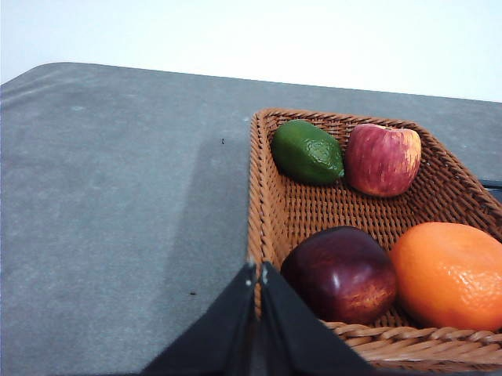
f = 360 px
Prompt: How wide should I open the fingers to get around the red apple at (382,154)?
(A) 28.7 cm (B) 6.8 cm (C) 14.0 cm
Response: B

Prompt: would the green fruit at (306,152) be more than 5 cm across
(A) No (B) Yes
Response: B

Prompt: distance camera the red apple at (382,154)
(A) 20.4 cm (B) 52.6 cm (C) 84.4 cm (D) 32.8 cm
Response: D

